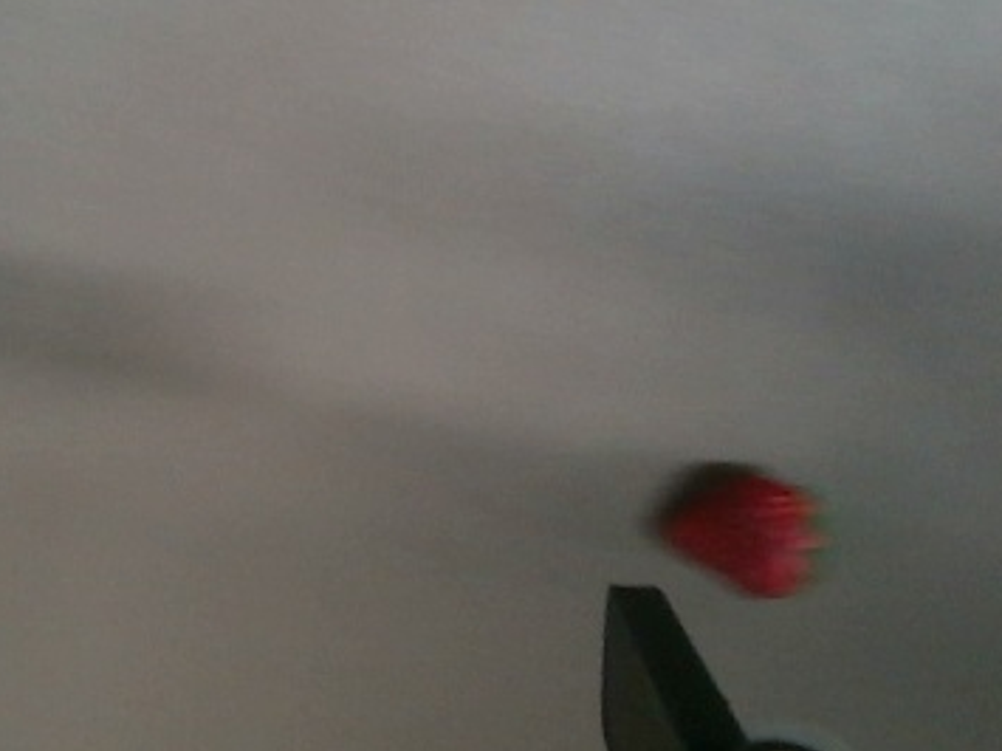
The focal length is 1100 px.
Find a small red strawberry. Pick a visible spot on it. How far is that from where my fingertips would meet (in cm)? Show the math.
Where the fingertips would meet: at (284, 646), depth ≈ 16.4 cm
Small red strawberry: at (749, 523), depth ≈ 28.7 cm
Forward = object depth - fingertip depth = 28.7 - 16.4 = 12.3 cm
Right of the fingertips ≈ 11.4 cm
Down from the fingertips ≈ 1.4 cm
Distance = sqrt(forward^2 + right^2 + down^2) = sqrt(12.3^2 + 11.4^2 + 1.4^2) = 16.8 cm
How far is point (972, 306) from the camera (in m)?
0.29
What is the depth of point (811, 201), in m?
0.28
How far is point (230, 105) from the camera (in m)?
0.27
